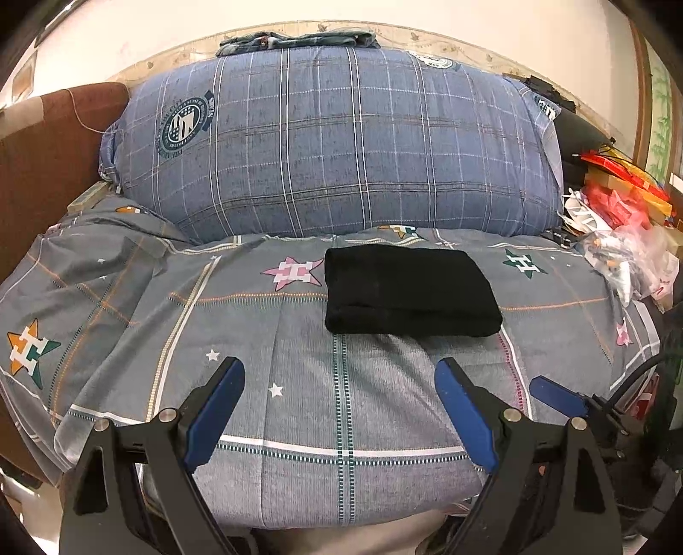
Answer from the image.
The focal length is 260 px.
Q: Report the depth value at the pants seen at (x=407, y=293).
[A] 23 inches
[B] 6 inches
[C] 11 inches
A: C
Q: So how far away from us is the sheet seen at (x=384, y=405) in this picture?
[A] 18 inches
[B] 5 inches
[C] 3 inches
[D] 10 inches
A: D
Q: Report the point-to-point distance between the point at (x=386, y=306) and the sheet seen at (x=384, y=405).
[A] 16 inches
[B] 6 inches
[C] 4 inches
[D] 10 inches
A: C
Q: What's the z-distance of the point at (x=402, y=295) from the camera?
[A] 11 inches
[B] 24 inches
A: A
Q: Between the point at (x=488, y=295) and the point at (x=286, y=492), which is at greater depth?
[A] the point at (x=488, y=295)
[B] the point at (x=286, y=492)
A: A
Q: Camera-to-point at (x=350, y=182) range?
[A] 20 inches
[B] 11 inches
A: A
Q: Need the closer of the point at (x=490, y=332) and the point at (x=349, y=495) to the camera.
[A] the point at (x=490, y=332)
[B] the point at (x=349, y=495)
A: B
